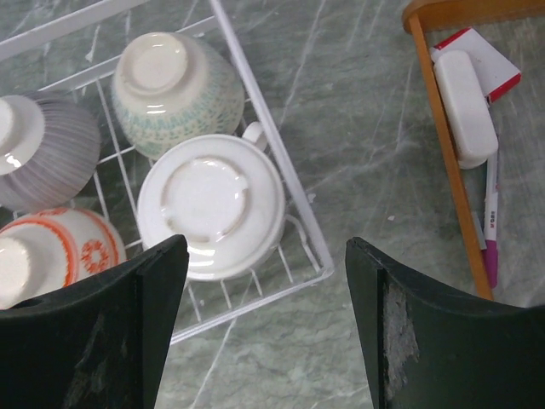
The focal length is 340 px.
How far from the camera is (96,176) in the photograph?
0.34m

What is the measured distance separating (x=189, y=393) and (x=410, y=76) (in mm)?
370

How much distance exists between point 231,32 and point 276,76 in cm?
15.6

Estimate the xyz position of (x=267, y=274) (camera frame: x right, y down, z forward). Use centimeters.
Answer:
(-1.0, 6.7, 30.9)

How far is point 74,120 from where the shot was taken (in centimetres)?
28.2

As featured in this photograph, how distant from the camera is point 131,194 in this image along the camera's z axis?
337 millimetres

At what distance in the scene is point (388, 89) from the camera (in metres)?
0.34

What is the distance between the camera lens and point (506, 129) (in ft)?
1.05

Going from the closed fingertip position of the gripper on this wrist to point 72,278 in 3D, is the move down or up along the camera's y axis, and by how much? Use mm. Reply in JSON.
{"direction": "down", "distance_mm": 37}

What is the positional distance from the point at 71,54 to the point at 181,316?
1.079 feet

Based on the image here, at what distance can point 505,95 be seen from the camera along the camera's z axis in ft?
1.08

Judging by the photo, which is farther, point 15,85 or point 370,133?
point 15,85

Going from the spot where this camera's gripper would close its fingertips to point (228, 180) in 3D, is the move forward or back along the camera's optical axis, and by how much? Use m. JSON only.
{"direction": "forward", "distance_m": 0.080}

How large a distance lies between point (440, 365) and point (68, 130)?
30.9 cm

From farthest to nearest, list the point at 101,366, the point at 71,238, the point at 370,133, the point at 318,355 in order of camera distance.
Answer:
the point at 370,133
the point at 318,355
the point at 71,238
the point at 101,366

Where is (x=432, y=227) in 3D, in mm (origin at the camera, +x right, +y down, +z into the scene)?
(141, 23, 306)

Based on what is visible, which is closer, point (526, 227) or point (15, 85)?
point (526, 227)

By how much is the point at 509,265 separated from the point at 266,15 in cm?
35.5

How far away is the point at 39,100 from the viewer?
10.84 inches

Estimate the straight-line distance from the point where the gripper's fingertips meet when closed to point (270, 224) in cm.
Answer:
8.0

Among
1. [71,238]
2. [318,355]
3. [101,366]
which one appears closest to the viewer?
[101,366]

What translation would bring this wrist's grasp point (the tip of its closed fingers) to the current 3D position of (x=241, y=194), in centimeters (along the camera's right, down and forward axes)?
(-2.2, -2.2, 7.7)

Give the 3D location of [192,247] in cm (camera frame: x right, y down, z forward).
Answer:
(-5.7, 3.0, 22.2)

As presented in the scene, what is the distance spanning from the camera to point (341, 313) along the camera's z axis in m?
0.29

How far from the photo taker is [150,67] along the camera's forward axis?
0.820ft

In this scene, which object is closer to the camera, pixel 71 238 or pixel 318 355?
pixel 71 238

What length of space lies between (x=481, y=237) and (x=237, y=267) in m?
0.21
